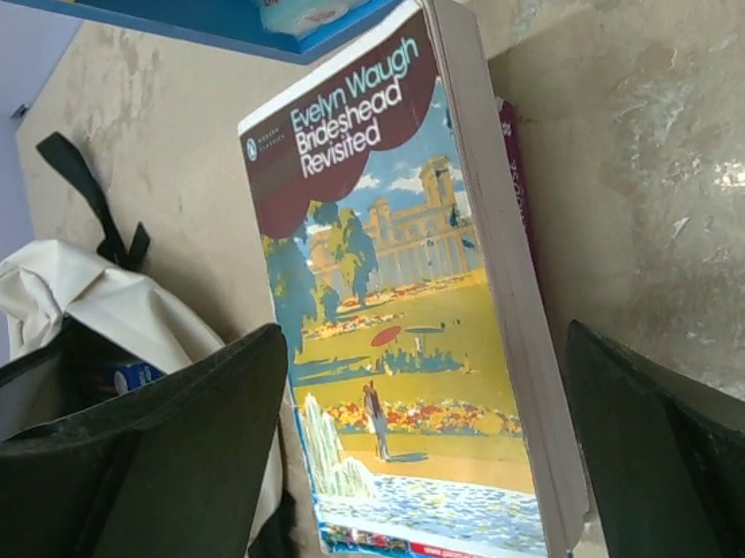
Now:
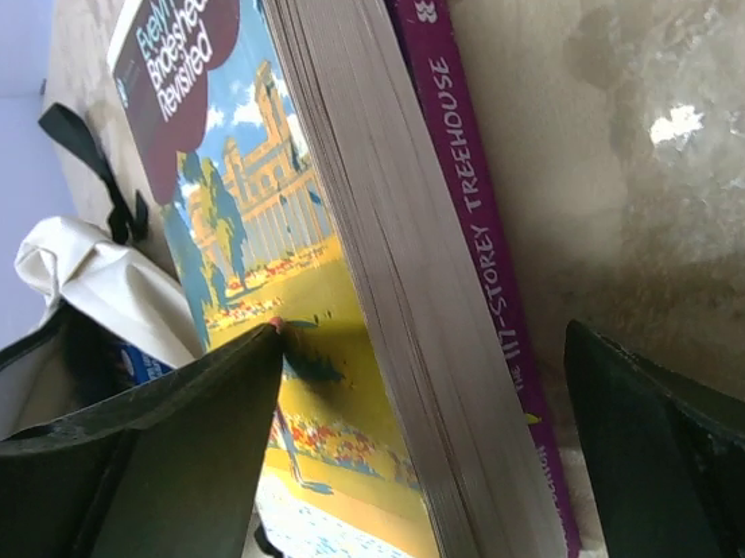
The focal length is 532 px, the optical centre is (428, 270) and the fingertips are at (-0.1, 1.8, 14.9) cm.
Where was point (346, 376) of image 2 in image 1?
[465, 365]
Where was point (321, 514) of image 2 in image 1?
[406, 480]
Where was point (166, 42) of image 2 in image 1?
[326, 124]
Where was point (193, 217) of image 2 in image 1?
[314, 250]
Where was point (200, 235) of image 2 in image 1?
[318, 264]
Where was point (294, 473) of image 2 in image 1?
[380, 452]
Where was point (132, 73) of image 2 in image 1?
[273, 138]
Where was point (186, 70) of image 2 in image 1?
[344, 146]
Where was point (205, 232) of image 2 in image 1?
[326, 262]
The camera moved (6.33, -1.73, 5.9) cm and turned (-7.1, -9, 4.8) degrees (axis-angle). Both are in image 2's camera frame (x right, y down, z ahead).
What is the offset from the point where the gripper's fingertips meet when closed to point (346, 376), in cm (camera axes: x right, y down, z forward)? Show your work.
In image 1: (465, 365)
Lens distortion: small
Without the rotation = (465, 365) rotated by (7.1, 9, -4.8) degrees = (555, 293)
Shift in x = 555 − 346 = 209 px
Pixels from centre = 555 − 428 = 127 px
Depth = (focal length × move right − pixels from centre × move ahead) / shift = (532 × 6.33 − 127 × 5.9) / 209 = (3367.56 − 749.3) / 209 = 2618.26 / 209 = 12.5 cm
Right of the camera = (x − centre x) × depth / focal length = (346 − 428) × 12.5 / 532 = -1.9 cm
Down from the camera = (y − centre y) × depth / focal length = (376 − 270) × 12.5 / 532 = 2.5 cm
From the fingertips = (right, down, depth) − fingertips = (-1.9, 2.5, 12.5) − (-0.1, 1.8, 14.9) = (-1.8, 0.7, -2.4) cm
Is that point where the fingertips would close? maybe
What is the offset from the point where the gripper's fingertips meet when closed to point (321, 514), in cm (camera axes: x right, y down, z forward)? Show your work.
In image 1: (406, 480)
Lens distortion: small
Without the rotation = (406, 480) rotated by (7.1, 9, -4.8) degrees = (504, 406)
Shift in x = 504 − 321 = 183 px
Pixels from centre = 504 − 428 = 76 px
Depth = (focal length × move right − pixels from centre × move ahead) / shift = (532 × 6.33 − 76 × 5.9) / 183 = (3367.56 − 448.4) / 183 = 2919.16 / 183 = 16.0 cm
Right of the camera = (x − centre x) × depth / focal length = (321 − 428) × 16.0 / 532 = -3.2 cm
Down from the camera = (y − centre y) × depth / focal length = (514 − 270) × 16.0 / 532 = 7.3 cm
From the fingertips = (right, down, depth) − fingertips = (-3.2, 7.3, 16.0) − (-0.1, 1.8, 14.9) = (-3.1, 5.5, 1.1) cm
Is that point where the fingertips would close? no
